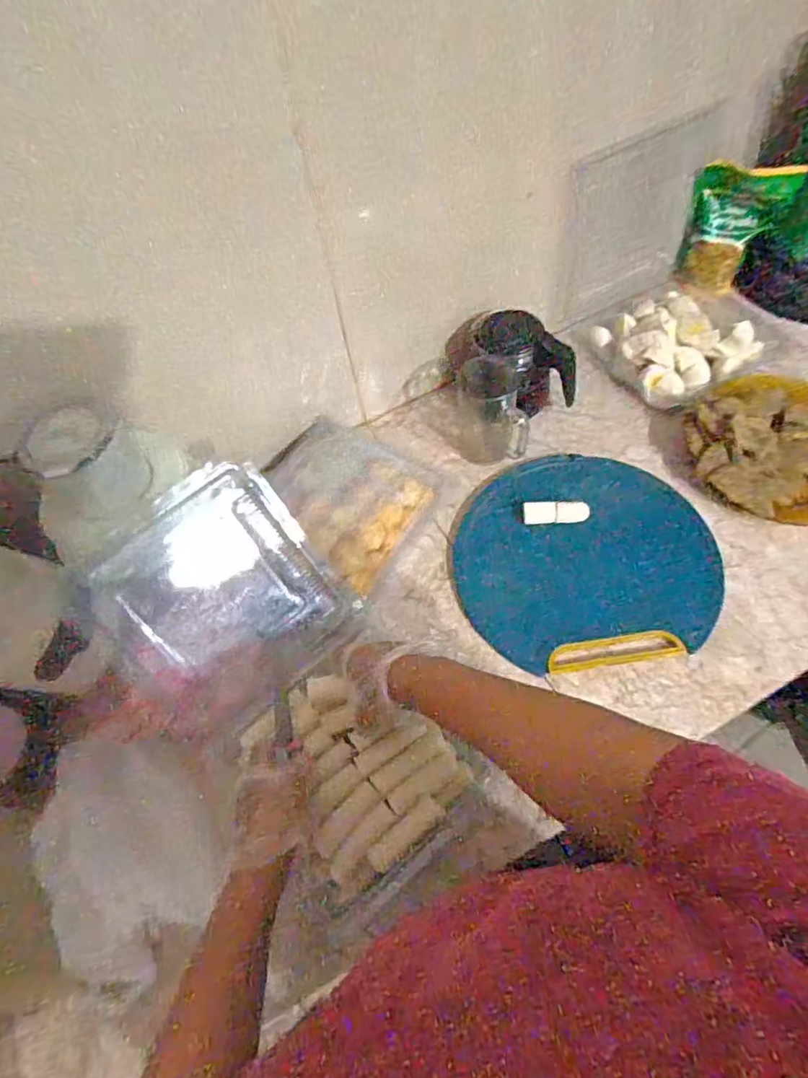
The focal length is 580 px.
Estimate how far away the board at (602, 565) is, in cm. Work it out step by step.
Opposite edges: (449, 567), (724, 567)
Physical size: about 33.8 cm
Apparent size = 724 - 449 = 275 px
Depth = focal length * physical size / apparent size = 580 * 33.8 / 275 = 71.3 cm
